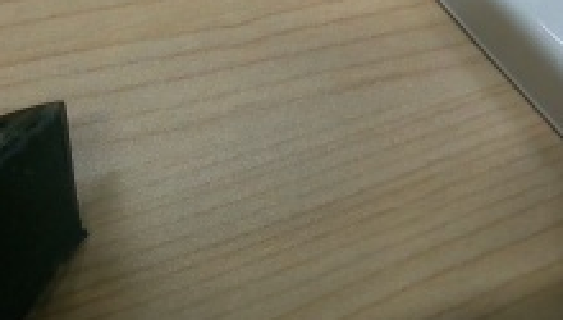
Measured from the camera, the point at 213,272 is 10 cm away.
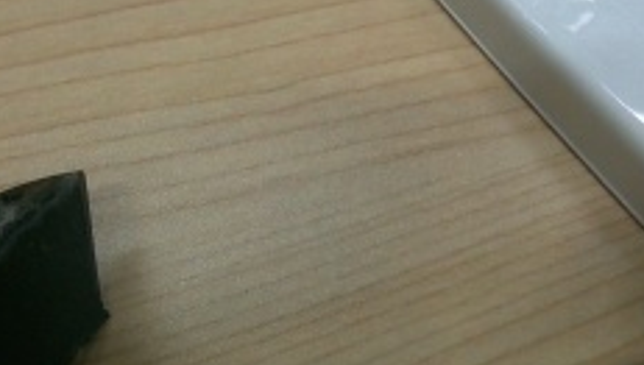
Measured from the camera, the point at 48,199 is 8 cm away.
